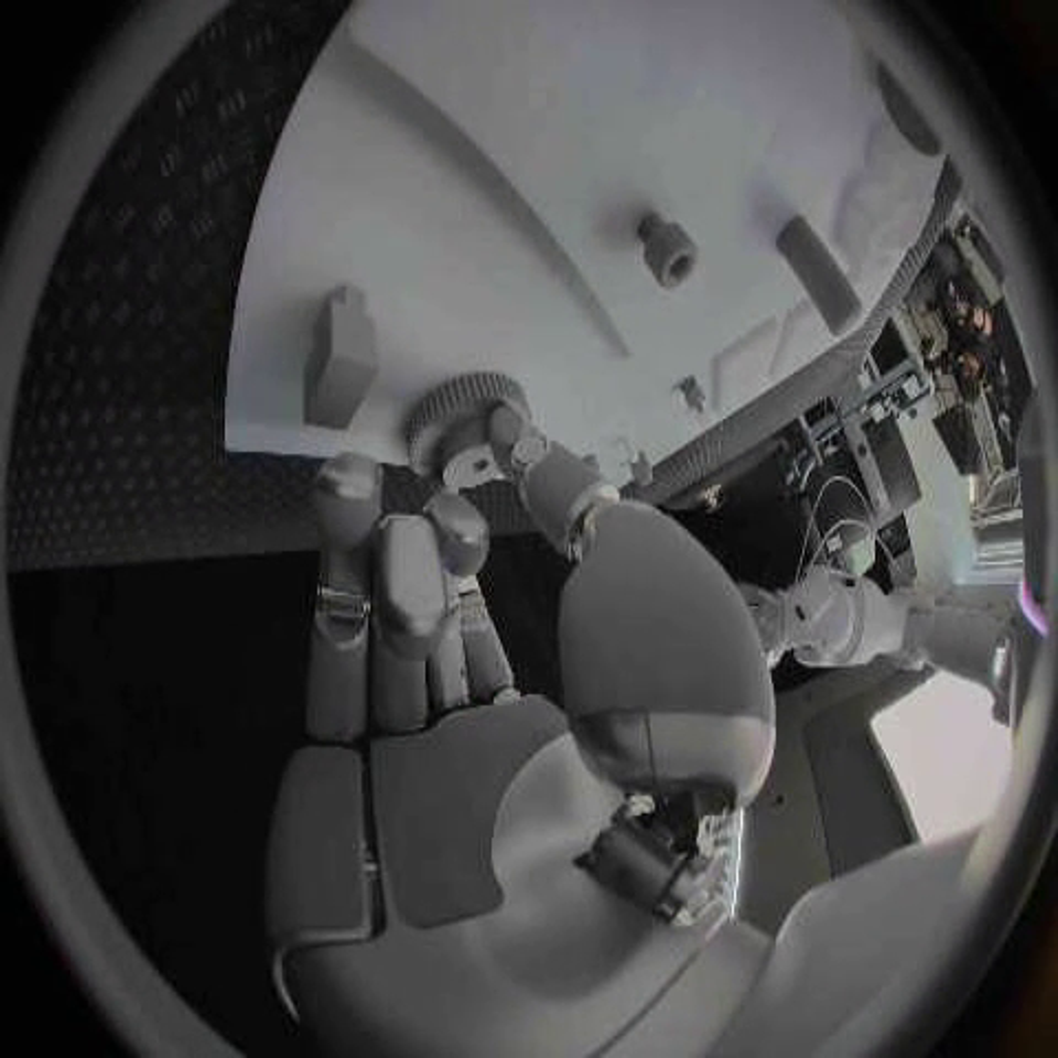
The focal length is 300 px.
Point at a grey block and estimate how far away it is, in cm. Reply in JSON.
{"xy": [336, 355], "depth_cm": 5.4}
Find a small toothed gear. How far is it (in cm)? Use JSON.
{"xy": [452, 411], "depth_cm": 11.2}
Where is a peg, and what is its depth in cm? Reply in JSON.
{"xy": [664, 245], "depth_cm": 5.8}
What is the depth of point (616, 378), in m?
0.153
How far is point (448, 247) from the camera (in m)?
0.068
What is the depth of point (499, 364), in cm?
11.7
